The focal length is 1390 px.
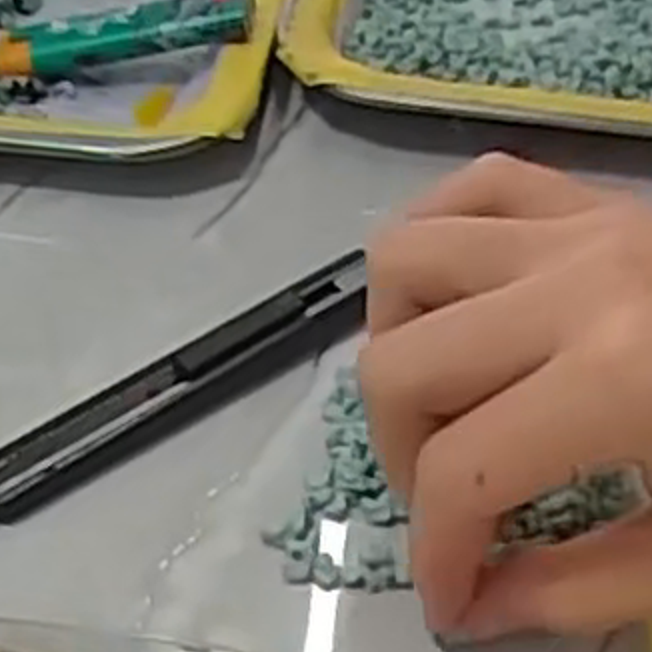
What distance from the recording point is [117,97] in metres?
0.441

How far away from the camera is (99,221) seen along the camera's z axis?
38.8 centimetres

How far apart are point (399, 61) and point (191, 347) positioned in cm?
14.4

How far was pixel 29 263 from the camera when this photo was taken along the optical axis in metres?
0.371

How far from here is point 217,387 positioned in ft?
1.074

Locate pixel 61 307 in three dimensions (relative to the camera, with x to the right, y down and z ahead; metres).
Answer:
(-0.069, -0.005, 0.357)

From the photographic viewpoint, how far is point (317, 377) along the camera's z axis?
337 millimetres

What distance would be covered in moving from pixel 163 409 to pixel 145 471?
1.6cm

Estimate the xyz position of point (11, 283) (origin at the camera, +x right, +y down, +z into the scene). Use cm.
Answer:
(-8.3, -1.1, 36.3)

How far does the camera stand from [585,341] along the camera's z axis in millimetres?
234

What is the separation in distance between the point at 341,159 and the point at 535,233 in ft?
0.536

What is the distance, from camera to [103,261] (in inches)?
14.74

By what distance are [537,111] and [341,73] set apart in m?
0.058

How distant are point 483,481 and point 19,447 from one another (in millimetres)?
116

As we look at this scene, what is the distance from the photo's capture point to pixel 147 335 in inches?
13.55

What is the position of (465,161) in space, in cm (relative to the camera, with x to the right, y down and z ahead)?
(4.0, -4.8, 41.0)

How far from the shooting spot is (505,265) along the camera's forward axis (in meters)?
0.260
